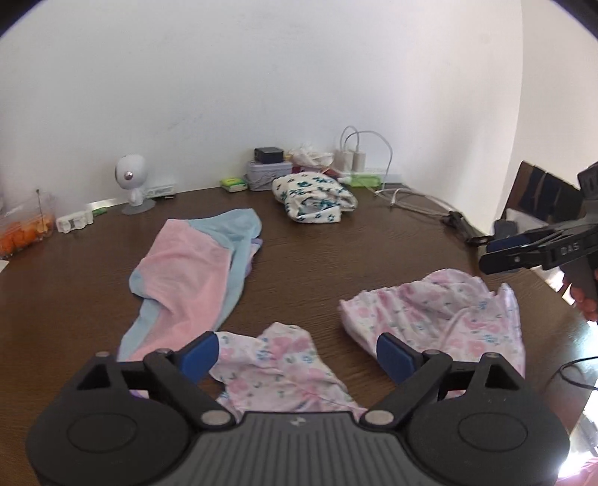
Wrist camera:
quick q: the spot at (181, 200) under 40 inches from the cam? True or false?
True
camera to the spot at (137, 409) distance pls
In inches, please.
2 inches
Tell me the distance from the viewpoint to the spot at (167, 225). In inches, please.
13 inches
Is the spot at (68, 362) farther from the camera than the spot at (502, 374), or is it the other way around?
The spot at (68, 362)
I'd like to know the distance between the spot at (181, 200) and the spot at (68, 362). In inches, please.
14 inches
